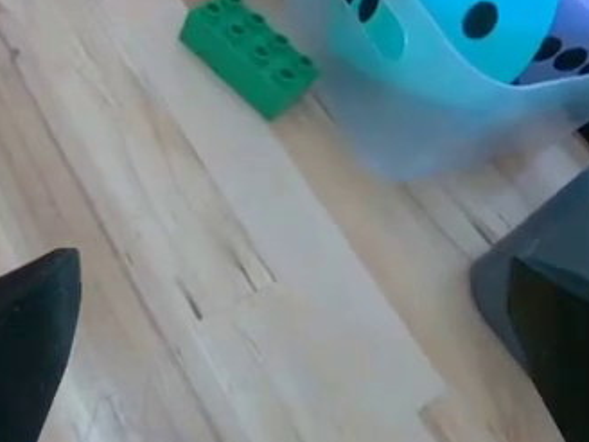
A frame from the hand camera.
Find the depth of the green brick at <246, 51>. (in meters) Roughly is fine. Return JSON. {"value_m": 0.28}
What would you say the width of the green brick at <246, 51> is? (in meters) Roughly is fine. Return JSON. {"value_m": 0.03}
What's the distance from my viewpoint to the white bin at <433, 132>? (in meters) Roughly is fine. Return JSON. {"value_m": 0.26}
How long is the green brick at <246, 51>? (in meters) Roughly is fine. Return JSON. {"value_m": 0.06}
